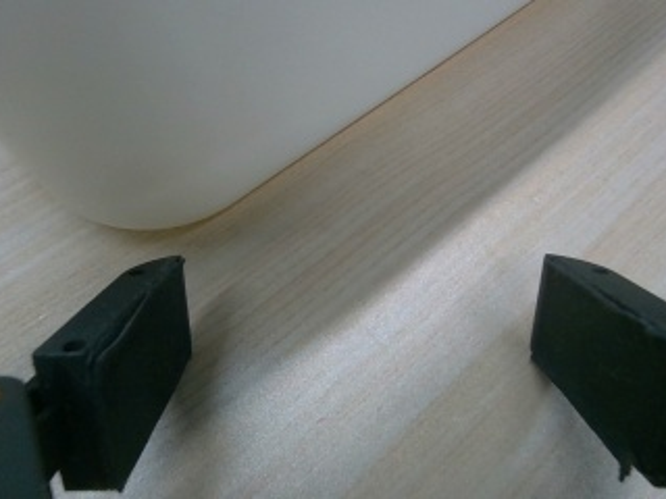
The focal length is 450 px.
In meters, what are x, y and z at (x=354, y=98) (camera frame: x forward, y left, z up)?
(0.106, -0.005, 0.035)

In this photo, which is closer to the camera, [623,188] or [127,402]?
[127,402]

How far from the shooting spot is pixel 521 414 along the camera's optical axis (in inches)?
3.83

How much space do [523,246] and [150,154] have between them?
0.09 meters

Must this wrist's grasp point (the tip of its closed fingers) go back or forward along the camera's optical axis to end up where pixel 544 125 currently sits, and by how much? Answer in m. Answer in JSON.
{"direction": "forward", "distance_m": 0.024}

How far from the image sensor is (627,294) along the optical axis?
0.237ft

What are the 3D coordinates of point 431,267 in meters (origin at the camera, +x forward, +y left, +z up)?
(0.114, -0.025, -0.004)

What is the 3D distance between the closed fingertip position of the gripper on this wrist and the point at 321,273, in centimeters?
1.1

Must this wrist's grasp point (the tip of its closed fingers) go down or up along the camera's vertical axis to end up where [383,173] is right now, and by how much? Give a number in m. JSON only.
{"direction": "up", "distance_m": 0.029}

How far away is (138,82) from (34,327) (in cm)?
6.6

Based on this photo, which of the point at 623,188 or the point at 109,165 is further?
the point at 623,188

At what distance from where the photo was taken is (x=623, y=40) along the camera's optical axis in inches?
6.28

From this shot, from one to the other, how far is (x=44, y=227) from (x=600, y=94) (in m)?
0.17

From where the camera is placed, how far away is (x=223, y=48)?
0.08 metres

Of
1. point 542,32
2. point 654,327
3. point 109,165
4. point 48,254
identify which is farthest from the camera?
point 542,32

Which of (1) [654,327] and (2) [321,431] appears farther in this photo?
(2) [321,431]

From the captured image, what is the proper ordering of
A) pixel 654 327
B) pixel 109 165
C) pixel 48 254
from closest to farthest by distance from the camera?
1. pixel 654 327
2. pixel 109 165
3. pixel 48 254

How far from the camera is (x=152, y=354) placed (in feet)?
0.24

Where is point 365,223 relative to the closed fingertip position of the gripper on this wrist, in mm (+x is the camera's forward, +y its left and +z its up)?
(6, 0, 14)

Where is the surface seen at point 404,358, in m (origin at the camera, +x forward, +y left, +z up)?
(0.102, -0.016, -0.025)

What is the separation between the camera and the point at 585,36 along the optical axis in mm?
160

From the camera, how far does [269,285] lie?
110 millimetres

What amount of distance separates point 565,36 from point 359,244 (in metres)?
0.11

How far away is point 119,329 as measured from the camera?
0.07 meters

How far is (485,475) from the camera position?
0.09 m

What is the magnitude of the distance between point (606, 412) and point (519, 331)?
35mm
